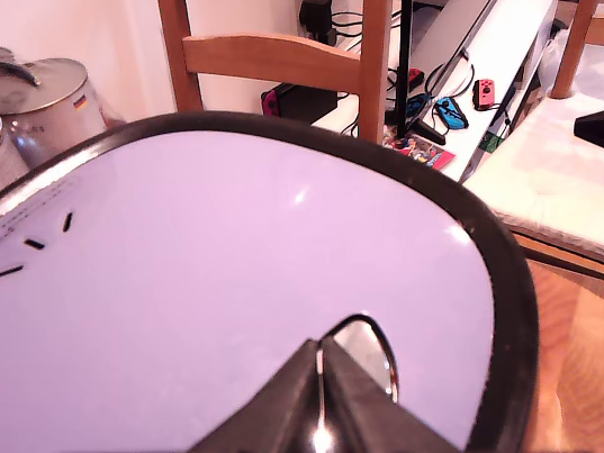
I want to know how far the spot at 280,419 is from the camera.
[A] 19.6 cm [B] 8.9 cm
[B]
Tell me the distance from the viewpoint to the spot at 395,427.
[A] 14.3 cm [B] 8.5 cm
[B]
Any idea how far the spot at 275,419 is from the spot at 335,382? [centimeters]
1.9 cm
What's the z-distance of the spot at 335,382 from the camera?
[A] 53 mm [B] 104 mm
[B]
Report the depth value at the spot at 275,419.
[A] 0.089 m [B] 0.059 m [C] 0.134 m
[A]
